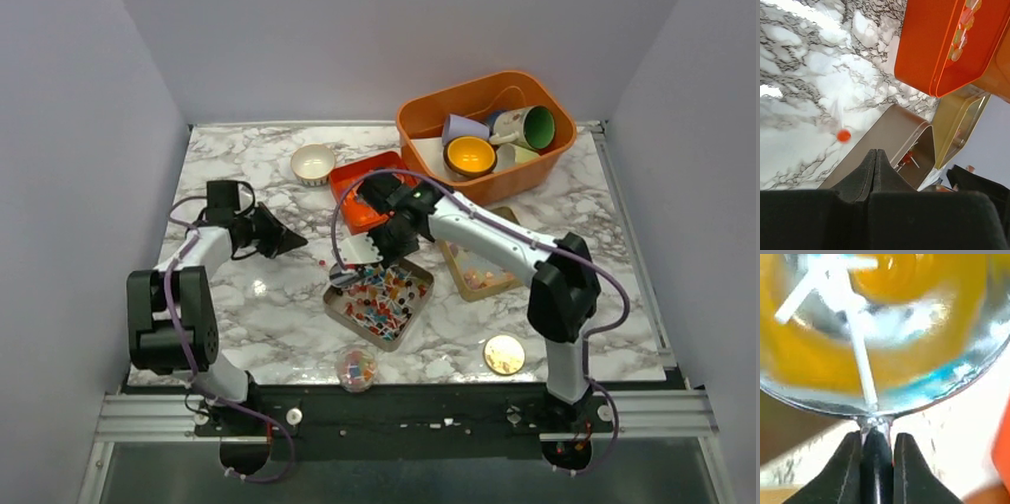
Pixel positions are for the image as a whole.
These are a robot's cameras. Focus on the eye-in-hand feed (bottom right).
Which one is closer up, pixel (931, 423) or pixel (820, 499)?

pixel (820, 499)

dist pixel (972, 429) to pixel (931, 423) (metres)? Roughly is fine.

0.03

Which object has the greater depth, pixel (793, 342) or pixel (951, 454)?

pixel (951, 454)

Which one is farther, camera-wise: pixel (850, 443) or pixel (811, 447)?

pixel (811, 447)

What distance separates pixel (972, 429) from the camera (metres)? Roughly is fine.

0.30

distance from pixel (820, 499) to pixel (811, 447) (metres)? Roughly is fine.

0.19

How far is it from pixel (793, 342) over to pixel (951, 454) (metres)? Roughly is fine.

0.21

